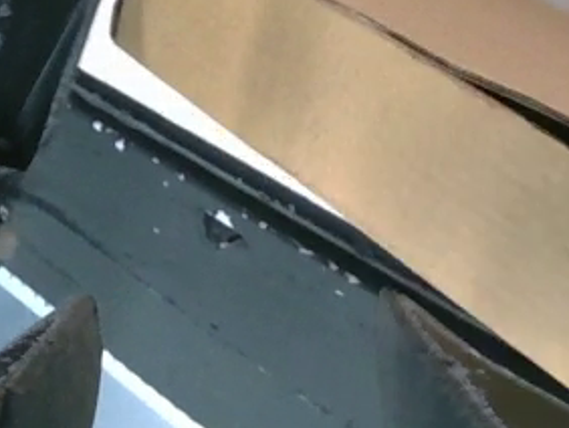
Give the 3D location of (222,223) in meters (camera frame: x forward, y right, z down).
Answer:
(0.352, -0.028, 0.004)

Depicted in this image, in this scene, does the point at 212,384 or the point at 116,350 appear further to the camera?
the point at 116,350

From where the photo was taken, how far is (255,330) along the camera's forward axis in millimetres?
353

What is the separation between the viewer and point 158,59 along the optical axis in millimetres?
224

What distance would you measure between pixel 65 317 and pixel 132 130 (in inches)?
10.06

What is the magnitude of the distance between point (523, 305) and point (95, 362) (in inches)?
3.78

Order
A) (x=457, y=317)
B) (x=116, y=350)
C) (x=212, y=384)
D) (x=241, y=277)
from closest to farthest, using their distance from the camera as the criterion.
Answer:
(x=457, y=317), (x=241, y=277), (x=212, y=384), (x=116, y=350)

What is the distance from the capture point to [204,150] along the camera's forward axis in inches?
13.78

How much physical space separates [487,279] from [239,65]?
83 mm

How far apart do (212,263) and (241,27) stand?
17.2 cm

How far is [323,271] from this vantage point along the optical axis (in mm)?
327

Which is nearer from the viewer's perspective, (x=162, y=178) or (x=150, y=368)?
(x=162, y=178)

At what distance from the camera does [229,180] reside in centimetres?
34.6

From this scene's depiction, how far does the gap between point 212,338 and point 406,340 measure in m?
0.252

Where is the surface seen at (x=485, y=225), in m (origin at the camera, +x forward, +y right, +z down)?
(0.180, 0.045, 0.002)

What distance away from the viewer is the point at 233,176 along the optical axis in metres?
0.344

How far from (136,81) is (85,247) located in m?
0.095

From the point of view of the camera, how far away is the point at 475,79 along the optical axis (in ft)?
0.567

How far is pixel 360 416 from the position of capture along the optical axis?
33.2 cm

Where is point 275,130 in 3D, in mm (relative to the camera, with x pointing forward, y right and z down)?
(207, -3, -22)

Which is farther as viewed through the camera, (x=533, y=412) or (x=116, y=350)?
(x=116, y=350)

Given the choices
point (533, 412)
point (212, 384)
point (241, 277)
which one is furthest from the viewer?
point (212, 384)

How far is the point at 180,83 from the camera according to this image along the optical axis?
0.731ft
